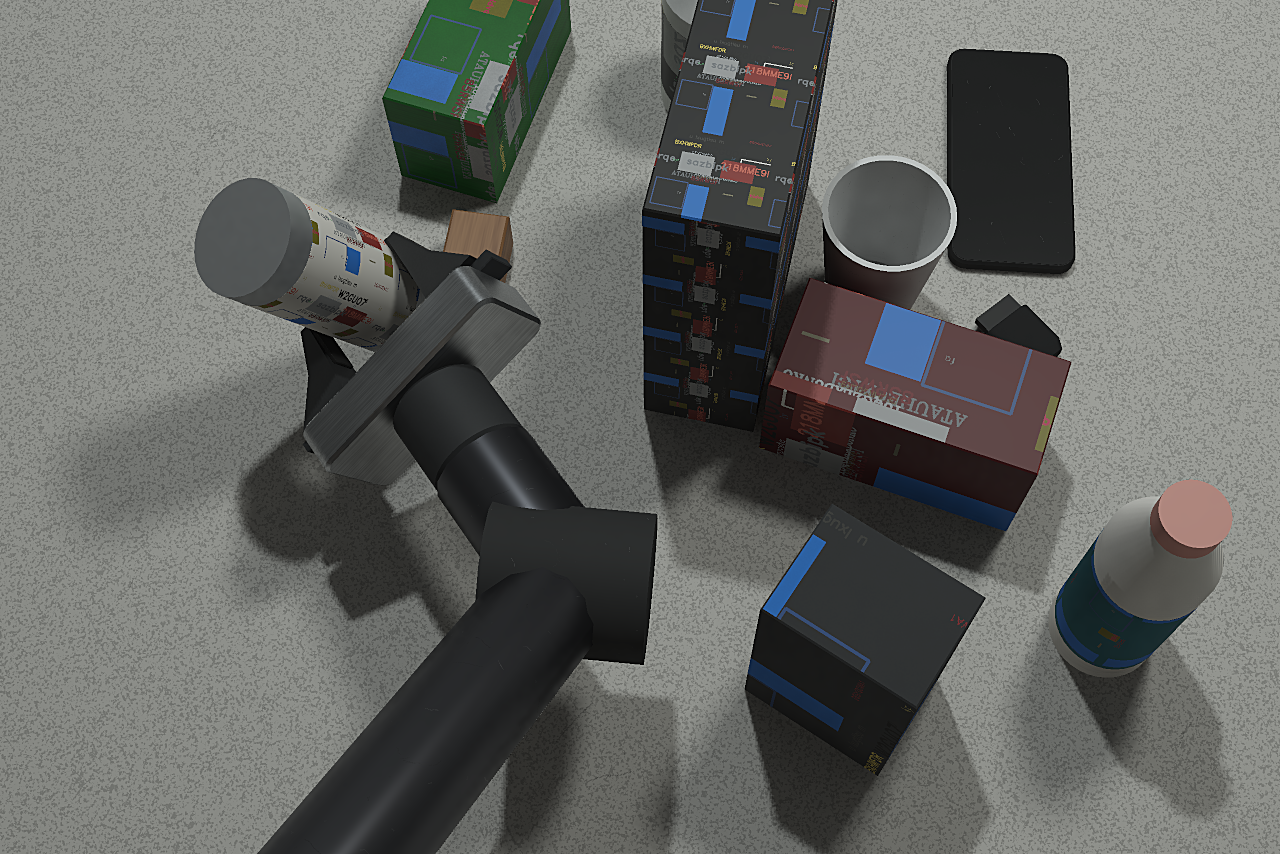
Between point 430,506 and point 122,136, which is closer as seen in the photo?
point 430,506

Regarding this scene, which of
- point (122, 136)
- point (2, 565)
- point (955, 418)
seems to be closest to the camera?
point (955, 418)

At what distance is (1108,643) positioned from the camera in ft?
2.54

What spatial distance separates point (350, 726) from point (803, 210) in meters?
0.37

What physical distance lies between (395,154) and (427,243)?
0.201 ft

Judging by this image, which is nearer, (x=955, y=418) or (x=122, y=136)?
(x=955, y=418)

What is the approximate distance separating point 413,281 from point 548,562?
0.600ft

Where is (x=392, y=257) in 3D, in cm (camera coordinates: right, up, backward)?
(-11.7, 8.0, -79.2)

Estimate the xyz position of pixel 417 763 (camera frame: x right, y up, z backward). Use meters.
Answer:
(-0.080, -0.121, -0.604)

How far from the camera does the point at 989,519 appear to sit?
843 mm

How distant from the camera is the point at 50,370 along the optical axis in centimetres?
89.0

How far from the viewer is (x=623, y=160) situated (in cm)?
94.1

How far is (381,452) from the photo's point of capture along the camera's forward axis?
779mm

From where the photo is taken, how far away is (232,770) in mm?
803

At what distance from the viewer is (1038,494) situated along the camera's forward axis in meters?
0.86

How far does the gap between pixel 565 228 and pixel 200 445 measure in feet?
0.75

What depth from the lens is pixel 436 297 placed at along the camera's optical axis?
2.457 feet
